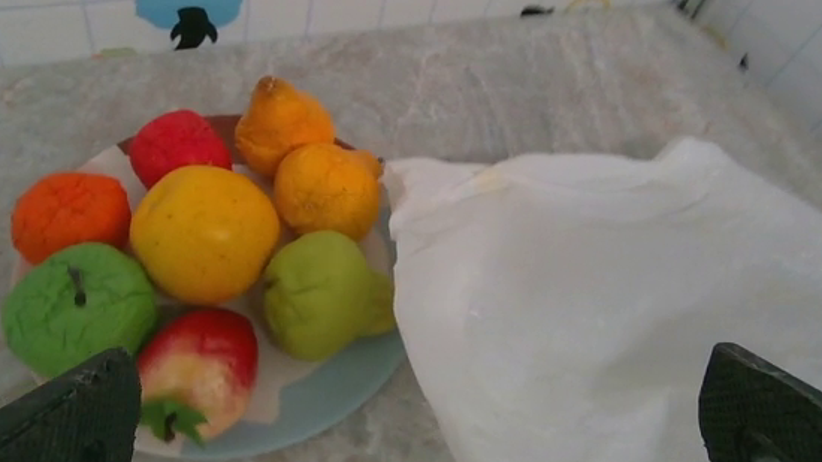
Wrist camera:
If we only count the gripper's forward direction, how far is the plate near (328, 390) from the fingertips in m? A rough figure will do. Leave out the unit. 0.17
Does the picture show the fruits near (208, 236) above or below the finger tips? above
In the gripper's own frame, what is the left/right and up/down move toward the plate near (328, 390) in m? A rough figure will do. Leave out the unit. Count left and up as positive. (0.05, -0.19)
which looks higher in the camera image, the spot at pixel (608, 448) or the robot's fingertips the robot's fingertips
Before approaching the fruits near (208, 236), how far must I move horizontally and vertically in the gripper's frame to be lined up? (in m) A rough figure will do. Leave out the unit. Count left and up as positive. (0.11, -0.10)
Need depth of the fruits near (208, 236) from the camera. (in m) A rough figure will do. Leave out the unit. 0.31
